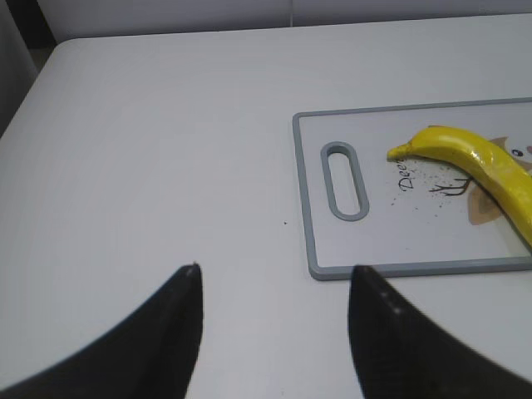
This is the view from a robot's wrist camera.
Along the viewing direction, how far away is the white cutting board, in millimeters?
About 400 millimetres.
